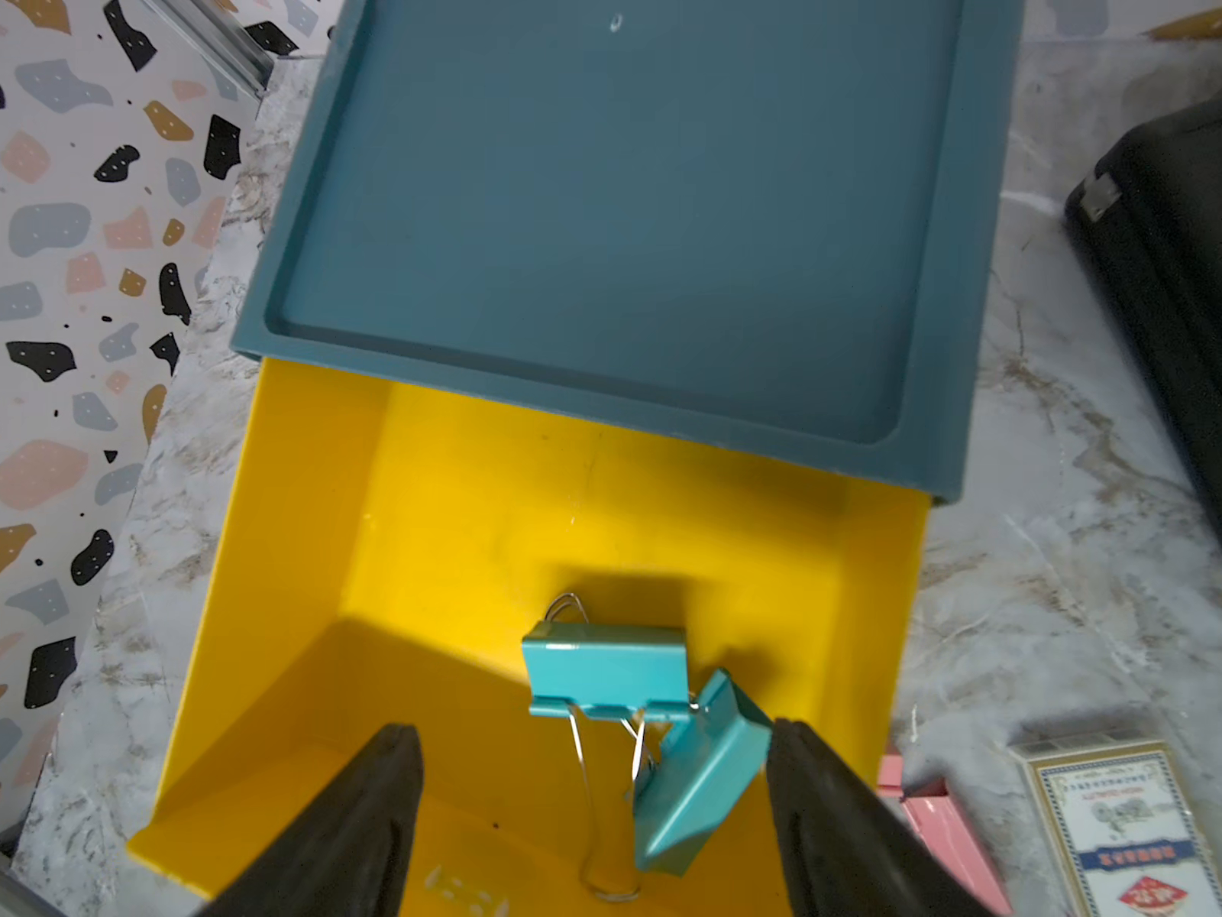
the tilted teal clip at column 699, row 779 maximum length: 6 cm
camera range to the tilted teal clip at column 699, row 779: 14 cm
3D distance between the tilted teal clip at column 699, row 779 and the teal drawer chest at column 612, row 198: 14 cm
